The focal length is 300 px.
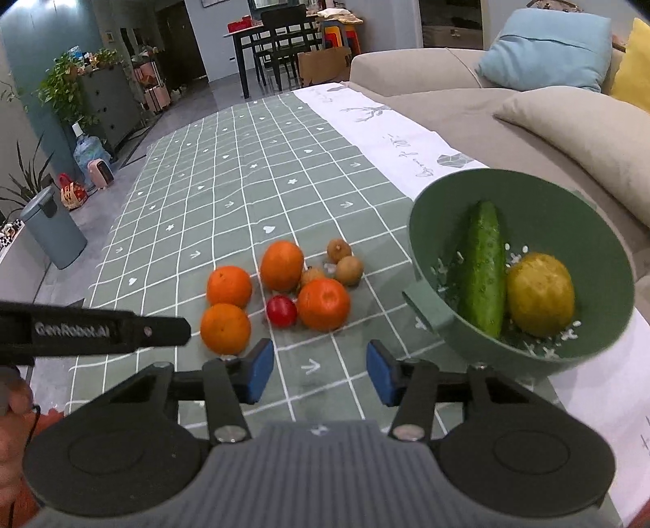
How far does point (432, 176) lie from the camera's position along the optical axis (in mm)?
389

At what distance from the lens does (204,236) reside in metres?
0.381

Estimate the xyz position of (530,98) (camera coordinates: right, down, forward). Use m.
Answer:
(0.407, -0.341, 0.412)

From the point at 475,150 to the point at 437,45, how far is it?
3.185 meters

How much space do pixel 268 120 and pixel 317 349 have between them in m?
0.627

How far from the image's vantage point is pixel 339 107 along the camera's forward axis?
657 mm

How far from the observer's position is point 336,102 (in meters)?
0.682

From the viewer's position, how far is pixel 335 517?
0.035 metres

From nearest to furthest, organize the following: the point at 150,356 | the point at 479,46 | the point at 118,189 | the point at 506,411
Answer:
the point at 506,411 → the point at 150,356 → the point at 118,189 → the point at 479,46

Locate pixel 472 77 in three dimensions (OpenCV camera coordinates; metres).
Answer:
(0.485, -0.630, 0.737)

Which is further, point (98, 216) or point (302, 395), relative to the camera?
point (98, 216)

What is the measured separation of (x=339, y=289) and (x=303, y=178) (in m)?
0.248

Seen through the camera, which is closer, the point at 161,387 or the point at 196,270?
the point at 161,387

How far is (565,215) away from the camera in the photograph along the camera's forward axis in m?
0.215

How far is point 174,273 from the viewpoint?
341 mm

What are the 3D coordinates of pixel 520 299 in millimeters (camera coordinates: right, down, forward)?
(150, 19, 193)

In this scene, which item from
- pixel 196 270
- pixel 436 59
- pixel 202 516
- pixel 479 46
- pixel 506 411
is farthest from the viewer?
pixel 479 46

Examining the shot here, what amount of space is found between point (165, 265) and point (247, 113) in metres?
0.587

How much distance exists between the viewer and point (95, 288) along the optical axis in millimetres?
352

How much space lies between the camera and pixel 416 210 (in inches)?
8.78

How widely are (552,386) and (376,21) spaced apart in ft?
9.153

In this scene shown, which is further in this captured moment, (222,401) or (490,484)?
(222,401)

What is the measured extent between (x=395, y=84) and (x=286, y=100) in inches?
12.57
